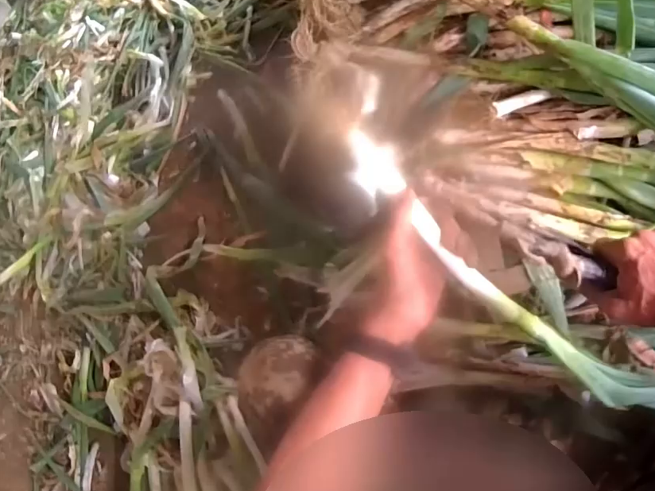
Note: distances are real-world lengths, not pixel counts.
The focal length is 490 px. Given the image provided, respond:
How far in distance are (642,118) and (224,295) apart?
898 millimetres

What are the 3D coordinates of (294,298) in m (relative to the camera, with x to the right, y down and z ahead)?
(-0.072, 0.114, 1.046)

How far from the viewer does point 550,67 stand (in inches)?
21.26

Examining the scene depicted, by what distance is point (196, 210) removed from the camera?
118.2cm

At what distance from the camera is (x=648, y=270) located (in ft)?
1.156

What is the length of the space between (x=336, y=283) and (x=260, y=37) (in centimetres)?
79.7

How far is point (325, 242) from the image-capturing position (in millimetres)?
1039

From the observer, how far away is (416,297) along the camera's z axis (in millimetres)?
451

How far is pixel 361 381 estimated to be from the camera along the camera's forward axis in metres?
0.442

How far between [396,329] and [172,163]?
98.9cm

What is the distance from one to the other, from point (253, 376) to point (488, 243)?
1.094 ft

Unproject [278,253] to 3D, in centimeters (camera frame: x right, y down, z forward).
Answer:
(-11.0, 1.9, 108.8)

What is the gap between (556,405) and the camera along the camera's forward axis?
0.762 metres

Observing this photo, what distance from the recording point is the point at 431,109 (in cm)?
61.8

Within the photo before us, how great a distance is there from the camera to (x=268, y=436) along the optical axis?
18.81 inches

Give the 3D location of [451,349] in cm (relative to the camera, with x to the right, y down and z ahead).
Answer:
(21.0, 18.6, 82.5)
